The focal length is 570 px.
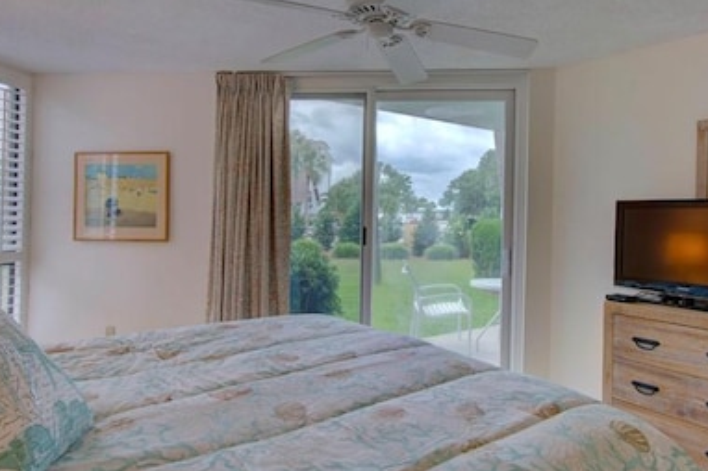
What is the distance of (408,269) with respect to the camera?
4.17 m

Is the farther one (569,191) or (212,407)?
(569,191)

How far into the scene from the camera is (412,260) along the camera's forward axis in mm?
4154

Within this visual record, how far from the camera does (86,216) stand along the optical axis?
14.8 ft

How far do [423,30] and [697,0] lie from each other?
1.37 meters

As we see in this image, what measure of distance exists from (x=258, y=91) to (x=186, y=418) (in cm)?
303

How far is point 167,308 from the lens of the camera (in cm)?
445

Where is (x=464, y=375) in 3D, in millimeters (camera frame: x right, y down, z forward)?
(357, 440, 1844)

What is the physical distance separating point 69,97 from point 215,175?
4.31ft

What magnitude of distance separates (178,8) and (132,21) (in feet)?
1.27

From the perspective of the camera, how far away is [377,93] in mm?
4061

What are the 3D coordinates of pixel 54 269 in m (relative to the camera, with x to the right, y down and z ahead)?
(-2.25, 0.24, 4.60)

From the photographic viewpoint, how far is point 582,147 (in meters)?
3.63

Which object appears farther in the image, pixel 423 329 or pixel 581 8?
pixel 423 329

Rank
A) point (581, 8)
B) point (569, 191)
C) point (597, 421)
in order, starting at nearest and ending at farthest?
point (597, 421), point (581, 8), point (569, 191)

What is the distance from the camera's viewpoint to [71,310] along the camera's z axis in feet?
15.1

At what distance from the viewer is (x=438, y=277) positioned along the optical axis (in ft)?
13.6

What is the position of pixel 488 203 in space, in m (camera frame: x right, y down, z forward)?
(0.97, -0.24, 4.00)

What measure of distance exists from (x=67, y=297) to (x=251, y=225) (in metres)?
1.59

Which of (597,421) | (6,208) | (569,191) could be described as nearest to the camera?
(597,421)

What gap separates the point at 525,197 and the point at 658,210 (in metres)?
1.03

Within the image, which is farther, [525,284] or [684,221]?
[525,284]

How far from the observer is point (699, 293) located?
9.09 feet
